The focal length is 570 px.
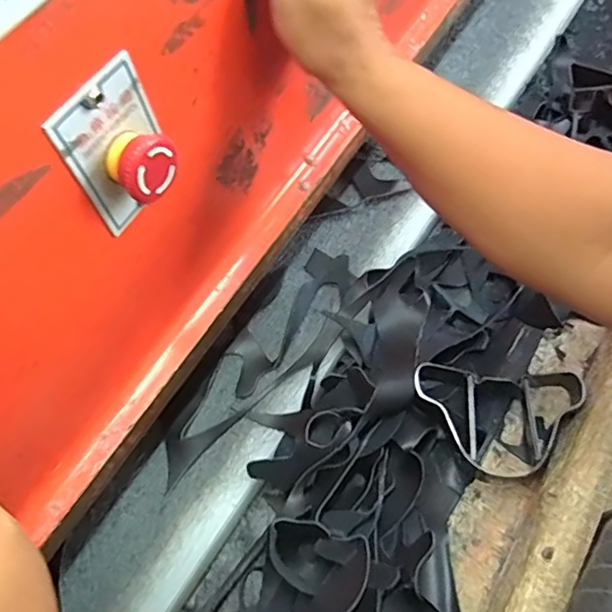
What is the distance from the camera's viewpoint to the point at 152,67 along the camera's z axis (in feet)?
1.031

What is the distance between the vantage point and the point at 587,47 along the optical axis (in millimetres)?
711

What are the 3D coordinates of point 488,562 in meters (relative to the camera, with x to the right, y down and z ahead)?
(0.138, 0.194, 0.432)

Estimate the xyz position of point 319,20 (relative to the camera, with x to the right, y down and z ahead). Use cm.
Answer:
(0.8, -17.0, 34.0)

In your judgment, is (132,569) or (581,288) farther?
(132,569)

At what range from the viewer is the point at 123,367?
0.426 m

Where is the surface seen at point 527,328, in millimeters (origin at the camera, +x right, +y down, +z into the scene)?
(200, 20, 516)

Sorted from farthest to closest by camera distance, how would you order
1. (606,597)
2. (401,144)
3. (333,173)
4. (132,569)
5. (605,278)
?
(333,173)
(132,569)
(401,144)
(605,278)
(606,597)

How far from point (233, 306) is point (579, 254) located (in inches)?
10.39

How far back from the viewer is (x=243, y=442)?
472mm

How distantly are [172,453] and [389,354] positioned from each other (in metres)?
0.203

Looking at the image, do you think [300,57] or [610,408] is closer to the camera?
[300,57]

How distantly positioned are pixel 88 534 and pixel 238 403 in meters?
0.153

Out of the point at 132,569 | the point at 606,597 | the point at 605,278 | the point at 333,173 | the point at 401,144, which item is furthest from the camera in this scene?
the point at 333,173

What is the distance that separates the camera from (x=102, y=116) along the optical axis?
0.971ft

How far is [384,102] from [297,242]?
0.723 feet

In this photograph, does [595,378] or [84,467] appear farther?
[595,378]

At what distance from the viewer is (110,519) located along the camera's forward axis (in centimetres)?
45.2

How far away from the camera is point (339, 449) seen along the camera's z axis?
0.461m

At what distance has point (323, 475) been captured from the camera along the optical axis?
1.544 ft

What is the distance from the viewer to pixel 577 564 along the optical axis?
15.42 inches

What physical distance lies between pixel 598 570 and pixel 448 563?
161 mm

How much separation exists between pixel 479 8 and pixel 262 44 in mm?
445
